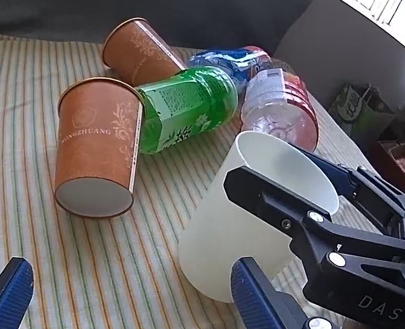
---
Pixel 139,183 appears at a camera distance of 26 cm.
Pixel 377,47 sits 76 cm from the camera.
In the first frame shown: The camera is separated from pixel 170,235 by 24 cm.
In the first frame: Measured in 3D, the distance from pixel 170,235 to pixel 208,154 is 11 cm.
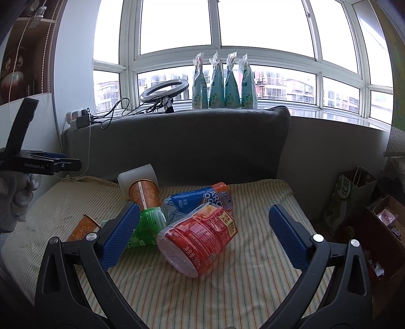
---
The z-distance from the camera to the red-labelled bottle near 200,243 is 17 cm.
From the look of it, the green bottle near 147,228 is 22 cm from the camera.
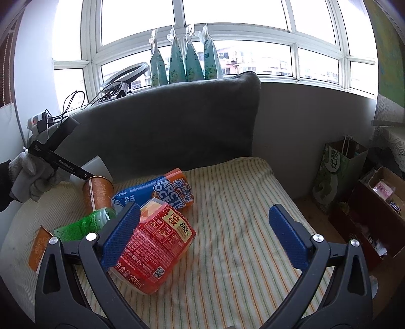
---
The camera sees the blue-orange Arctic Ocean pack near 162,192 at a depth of 22 cm.
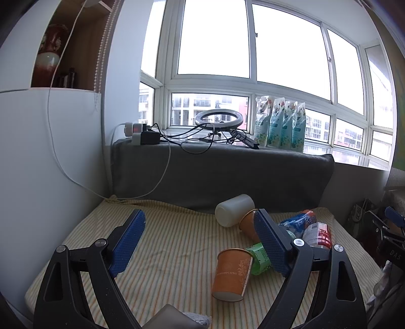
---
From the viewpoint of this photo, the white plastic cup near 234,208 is 38 cm away.
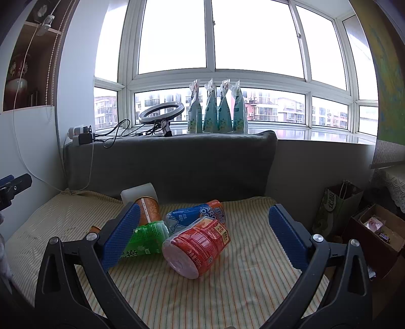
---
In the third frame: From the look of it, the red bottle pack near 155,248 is 13 cm from the camera.
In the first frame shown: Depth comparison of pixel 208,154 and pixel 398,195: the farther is pixel 208,154.
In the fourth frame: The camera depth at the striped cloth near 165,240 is 35 cm.
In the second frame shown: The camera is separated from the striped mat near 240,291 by 15 cm.
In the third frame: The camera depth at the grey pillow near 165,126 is 35 cm.
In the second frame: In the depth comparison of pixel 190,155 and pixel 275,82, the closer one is pixel 190,155.
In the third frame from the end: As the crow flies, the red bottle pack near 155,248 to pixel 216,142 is 30 cm.
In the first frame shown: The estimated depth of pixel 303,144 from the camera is 32 cm.
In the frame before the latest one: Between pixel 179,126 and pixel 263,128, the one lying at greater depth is pixel 179,126.
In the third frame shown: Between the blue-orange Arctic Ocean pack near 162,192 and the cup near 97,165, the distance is 19 cm.
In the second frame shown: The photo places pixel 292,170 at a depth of 45 cm.
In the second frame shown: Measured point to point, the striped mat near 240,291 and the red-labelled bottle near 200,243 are 10 cm apart.
